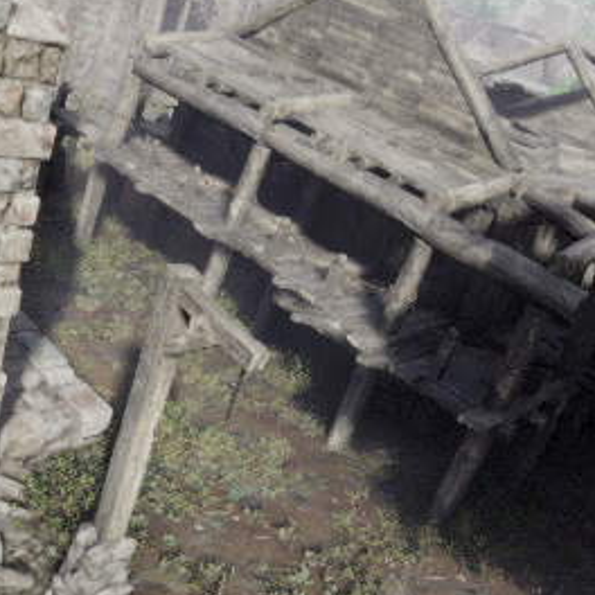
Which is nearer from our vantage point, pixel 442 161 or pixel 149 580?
pixel 149 580

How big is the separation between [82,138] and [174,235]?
11.3ft

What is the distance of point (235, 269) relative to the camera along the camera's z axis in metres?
18.1

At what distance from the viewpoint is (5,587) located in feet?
29.6

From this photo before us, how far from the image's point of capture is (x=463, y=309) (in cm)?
1420

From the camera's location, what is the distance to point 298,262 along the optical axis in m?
14.8

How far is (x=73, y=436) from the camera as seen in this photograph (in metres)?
11.6

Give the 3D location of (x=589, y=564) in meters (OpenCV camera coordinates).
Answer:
(5.30, 4.85, 12.74)

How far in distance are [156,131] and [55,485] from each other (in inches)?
471

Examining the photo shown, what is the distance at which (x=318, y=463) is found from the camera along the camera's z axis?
13.3 metres

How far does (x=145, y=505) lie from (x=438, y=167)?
8.02 meters

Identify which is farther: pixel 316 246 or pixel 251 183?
pixel 316 246

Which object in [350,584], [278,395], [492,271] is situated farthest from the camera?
[278,395]

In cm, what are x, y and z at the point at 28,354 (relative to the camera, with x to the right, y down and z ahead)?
(-467, 102, 1263)

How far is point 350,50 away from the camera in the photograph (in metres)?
16.1

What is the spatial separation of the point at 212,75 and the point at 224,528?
952cm

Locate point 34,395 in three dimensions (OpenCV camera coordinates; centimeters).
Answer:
(-422, 160, 1167)

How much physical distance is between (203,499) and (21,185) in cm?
577

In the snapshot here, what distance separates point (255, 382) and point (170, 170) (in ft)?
18.3

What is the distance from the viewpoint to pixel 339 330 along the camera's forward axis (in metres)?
13.5

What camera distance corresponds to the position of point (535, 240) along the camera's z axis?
14878mm

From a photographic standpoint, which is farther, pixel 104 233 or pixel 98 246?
pixel 104 233

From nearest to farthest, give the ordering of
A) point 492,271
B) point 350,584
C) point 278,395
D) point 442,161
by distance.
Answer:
1. point 350,584
2. point 492,271
3. point 442,161
4. point 278,395
